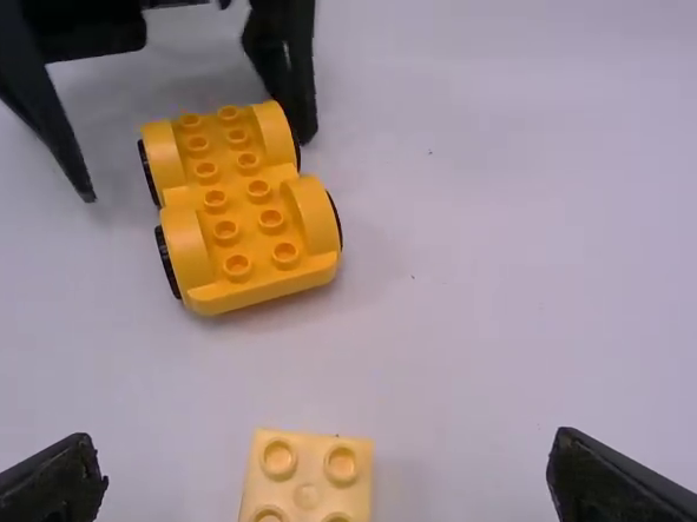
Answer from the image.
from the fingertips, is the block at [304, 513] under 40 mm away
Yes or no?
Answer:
Yes.
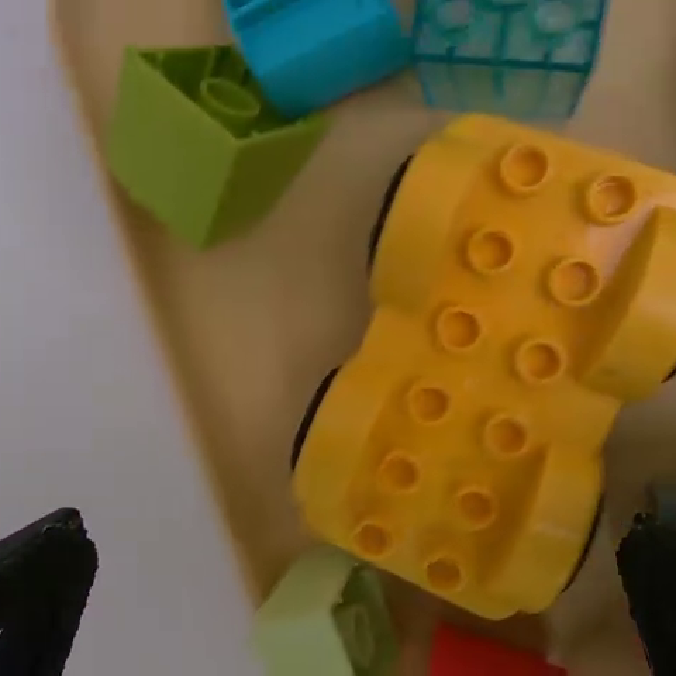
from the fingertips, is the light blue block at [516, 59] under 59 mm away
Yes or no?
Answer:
No.
